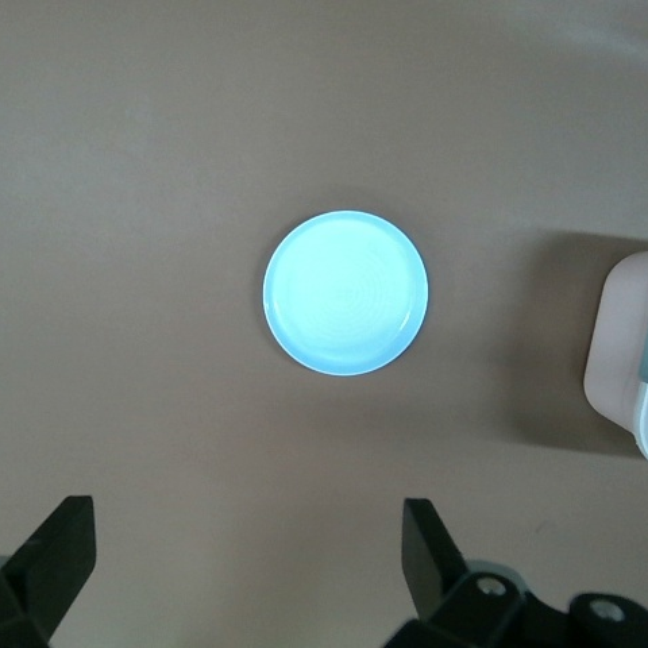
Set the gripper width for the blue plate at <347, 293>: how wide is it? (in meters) 0.187
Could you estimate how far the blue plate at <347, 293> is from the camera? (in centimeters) 59.9
